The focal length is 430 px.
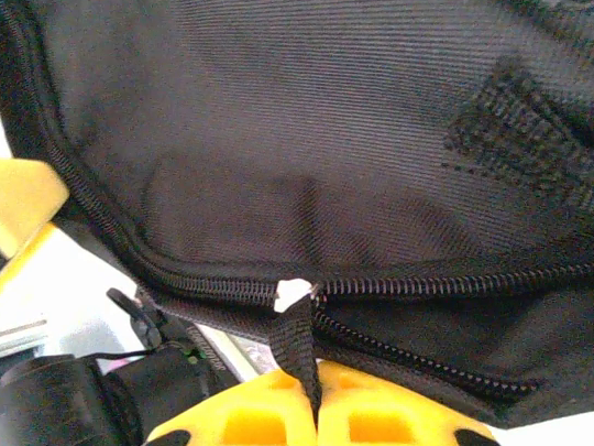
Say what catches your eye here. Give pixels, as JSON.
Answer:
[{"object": "stitched webbing strap", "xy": [536, 152]}, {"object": "little white tag", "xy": [290, 293]}]

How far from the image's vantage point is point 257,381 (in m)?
0.081

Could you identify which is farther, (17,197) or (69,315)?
(69,315)

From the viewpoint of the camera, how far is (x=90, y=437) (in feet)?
0.833

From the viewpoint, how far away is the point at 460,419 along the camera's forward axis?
0.066 metres

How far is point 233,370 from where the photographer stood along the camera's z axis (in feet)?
1.083

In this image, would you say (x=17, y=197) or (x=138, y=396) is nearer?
(x=17, y=197)

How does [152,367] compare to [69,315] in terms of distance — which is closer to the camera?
[152,367]

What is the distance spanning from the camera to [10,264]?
131 mm

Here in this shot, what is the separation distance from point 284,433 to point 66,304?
1.822 ft

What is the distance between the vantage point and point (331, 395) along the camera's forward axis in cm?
7.4

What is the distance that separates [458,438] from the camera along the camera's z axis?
6.0cm

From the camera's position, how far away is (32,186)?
14.9 centimetres

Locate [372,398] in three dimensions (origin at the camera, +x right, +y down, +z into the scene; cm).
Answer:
(1.3, 3.0, 7.2)

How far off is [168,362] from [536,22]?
0.317 m

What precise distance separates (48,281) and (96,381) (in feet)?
1.130

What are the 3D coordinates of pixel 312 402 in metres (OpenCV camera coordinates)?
(0.003, 0.030, 0.072)

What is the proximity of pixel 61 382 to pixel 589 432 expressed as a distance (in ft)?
0.908
